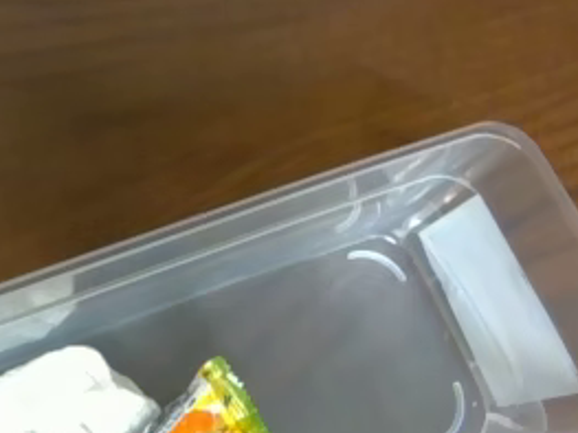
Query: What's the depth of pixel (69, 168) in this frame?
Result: 35.1 centimeters.
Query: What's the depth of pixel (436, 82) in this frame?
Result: 44.1 centimeters.
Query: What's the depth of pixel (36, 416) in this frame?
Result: 27.6 centimeters.
